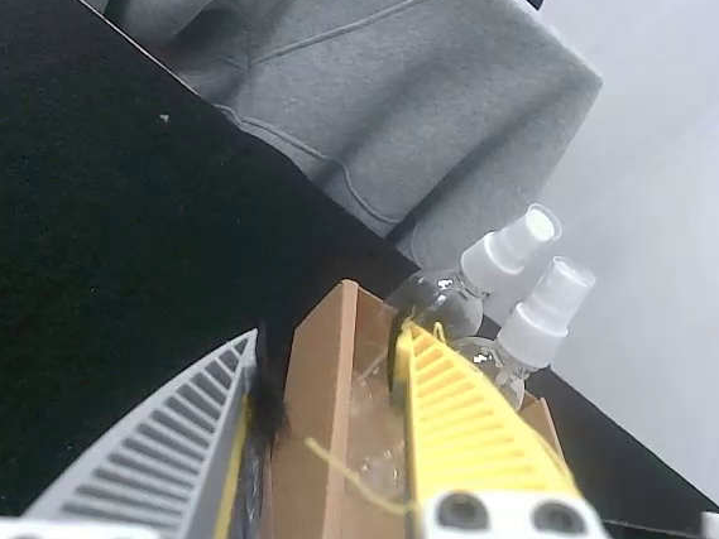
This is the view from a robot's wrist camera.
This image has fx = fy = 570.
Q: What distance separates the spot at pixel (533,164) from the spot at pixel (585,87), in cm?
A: 8.7 centimetres
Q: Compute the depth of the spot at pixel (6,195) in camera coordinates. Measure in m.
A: 0.253 metres
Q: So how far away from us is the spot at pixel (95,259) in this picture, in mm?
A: 265 millimetres
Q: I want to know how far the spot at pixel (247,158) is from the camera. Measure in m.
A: 0.412 metres
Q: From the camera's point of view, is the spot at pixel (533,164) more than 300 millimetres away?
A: Yes
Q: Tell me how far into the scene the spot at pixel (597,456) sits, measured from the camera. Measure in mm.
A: 474 millimetres
